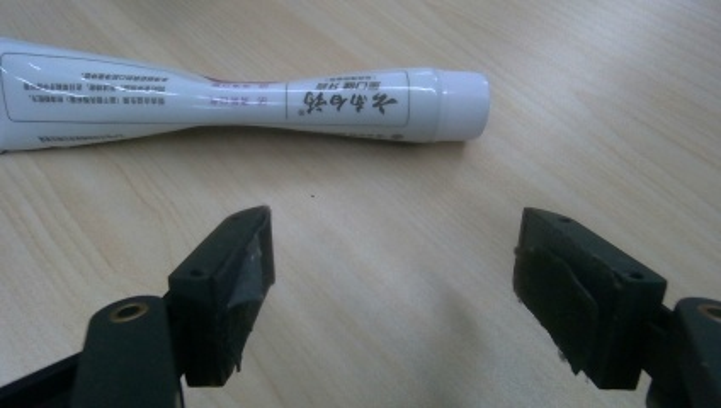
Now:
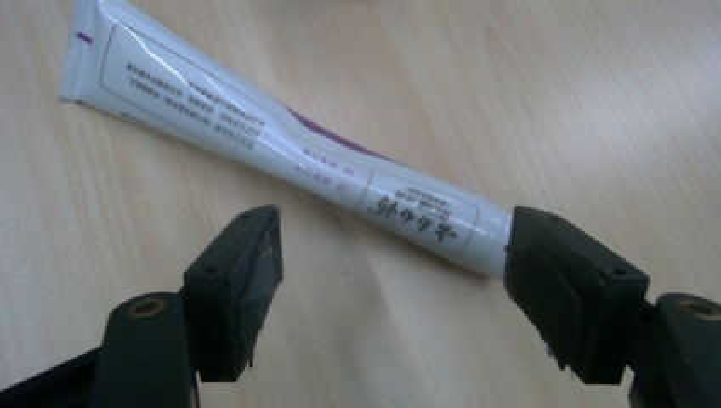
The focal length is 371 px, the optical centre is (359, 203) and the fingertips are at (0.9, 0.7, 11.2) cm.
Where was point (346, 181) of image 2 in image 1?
[264, 94]
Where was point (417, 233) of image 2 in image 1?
[356, 115]
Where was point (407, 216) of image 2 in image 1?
[338, 101]
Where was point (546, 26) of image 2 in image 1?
out of view
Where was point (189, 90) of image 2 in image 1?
[87, 81]
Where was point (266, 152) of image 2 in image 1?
[178, 101]
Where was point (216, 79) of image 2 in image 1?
[105, 62]
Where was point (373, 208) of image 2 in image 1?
[301, 108]
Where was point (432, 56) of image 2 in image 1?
[324, 0]
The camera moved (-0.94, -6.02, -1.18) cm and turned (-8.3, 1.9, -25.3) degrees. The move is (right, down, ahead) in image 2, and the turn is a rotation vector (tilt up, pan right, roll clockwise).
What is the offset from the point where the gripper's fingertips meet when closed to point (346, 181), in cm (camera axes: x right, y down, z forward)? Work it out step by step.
Same point in image 1: (264, 94)
Lens distortion: small
Corrected for the turn = (264, 94) rotated by (8.3, -1.9, 25.3) degrees = (317, -3)
Disparity in y = -3 - 181 = -184 px
Pixels from centre = -3 - 203 = -206 px
Depth = (focal length · move down - pixels from centre · move ahead) / disparity = (371 · (-6.02) - (-206) · (-1.18)) / (-184) = (-2233.42 - 243.08) / (-184) = -2476.5 / (-184) = 13.5 cm
Right of the camera = (x - centre x) · depth / focal length = (346 - 359) · 13.5 / 371 = -0.5 cm
Down from the camera = (y - centre y) · depth / focal length = (181 - 203) · 13.5 / 371 = -0.8 cm
Offset = (right, down, depth) - fingertips = (-0.5, -0.8, 13.5) - (0.9, 0.7, 11.2) = (-1.4, -1.5, 2.3) cm
Between the fingers? no
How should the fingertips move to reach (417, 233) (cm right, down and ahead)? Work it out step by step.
Same point in image 1: (356, 115)
Lens distortion: small
Corrected for the turn = (356, 115) rotated by (8.3, -1.9, 25.3) degrees = (395, 63)
Disparity in y = 63 - 233 = -170 px
Pixels from centre = 63 - 203 = -140 px
Depth = (focal length · move down - pixels from centre · move ahead) / disparity = (371 · (-6.02) - (-140) · (-1.18)) / (-170) = (-2233.42 - 165.2) / (-170) = -2398.62 / (-170) = 14.1 cm
Right of the camera = (x - centre x) · depth / focal length = (417 - 359) · 14.1 / 371 = 2.2 cm
Down from the camera = (y - centre y) · depth / focal length = (233 - 203) · 14.1 / 371 = 1.1 cm
Offset = (right, down, depth) - fingertips = (2.2, 1.1, 14.1) - (0.9, 0.7, 11.2) = (1.3, 0.4, 2.9) cm
Between the fingers? no
